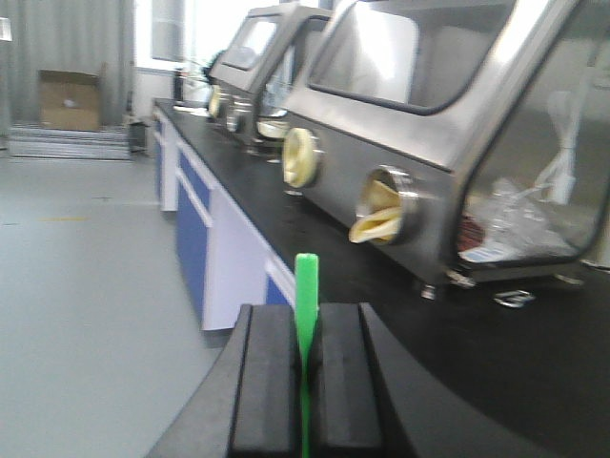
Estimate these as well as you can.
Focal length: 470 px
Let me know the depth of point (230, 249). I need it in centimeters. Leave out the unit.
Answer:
176.9
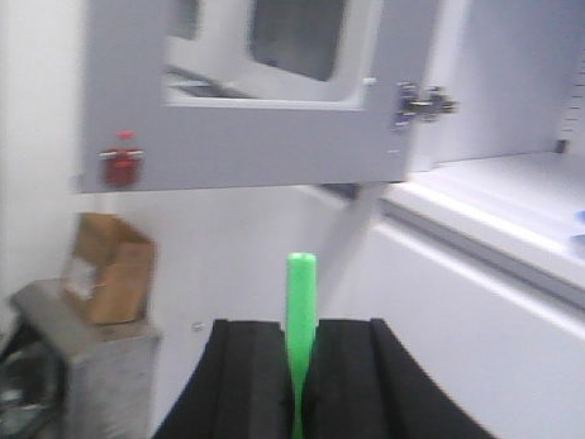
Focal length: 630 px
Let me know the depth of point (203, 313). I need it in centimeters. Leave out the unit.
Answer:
132.3
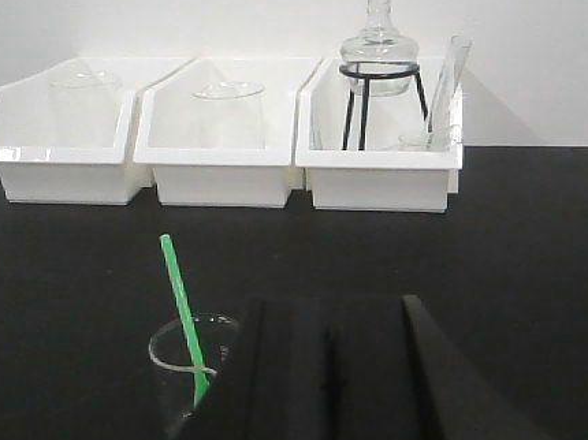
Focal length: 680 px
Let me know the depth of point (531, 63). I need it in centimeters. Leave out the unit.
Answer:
76.8
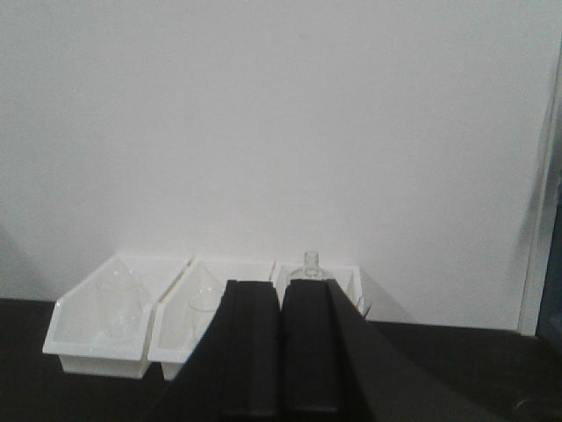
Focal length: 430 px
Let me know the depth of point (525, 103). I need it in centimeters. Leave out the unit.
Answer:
69.5
